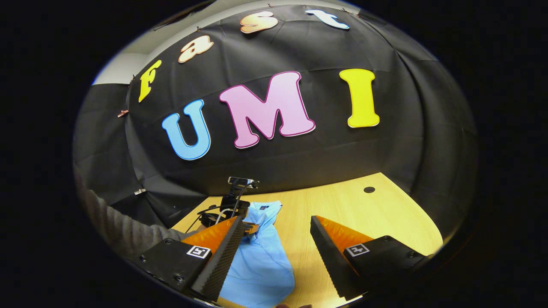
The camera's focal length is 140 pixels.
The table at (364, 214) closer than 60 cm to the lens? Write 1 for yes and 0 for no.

1

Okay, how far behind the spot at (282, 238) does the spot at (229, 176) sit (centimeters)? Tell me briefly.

30.5 cm more distance.

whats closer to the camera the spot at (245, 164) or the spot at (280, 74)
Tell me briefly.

Closer: the spot at (280, 74)

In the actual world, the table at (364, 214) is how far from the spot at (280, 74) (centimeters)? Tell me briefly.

Somewhere around 66.2 cm.

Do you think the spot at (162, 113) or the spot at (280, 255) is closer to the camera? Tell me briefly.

Should be the spot at (280, 255).

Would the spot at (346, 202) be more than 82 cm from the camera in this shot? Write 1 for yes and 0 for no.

0

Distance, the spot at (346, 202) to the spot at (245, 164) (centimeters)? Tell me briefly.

Around 47.8 cm.

